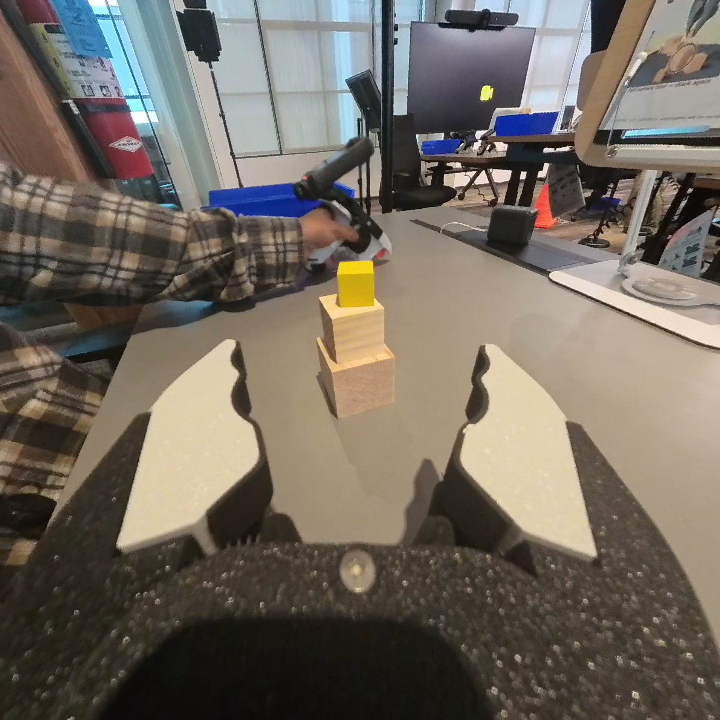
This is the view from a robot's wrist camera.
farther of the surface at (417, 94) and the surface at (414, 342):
the surface at (417, 94)
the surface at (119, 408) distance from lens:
275 mm
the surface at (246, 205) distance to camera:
528 mm
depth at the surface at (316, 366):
310 mm
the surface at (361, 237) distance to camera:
475 mm
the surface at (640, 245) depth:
2570 mm
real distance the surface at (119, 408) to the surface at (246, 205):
403 mm
